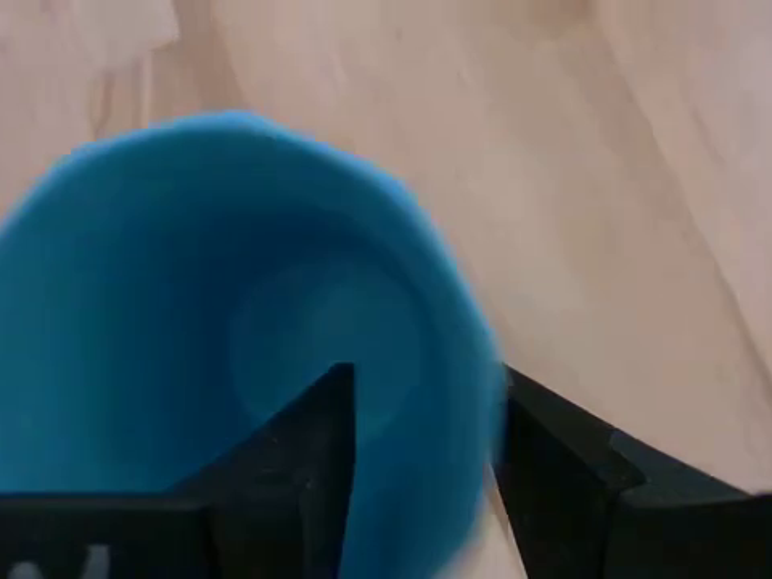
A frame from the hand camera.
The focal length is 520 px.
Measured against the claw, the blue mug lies left.
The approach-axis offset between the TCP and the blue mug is 1.5 inches.
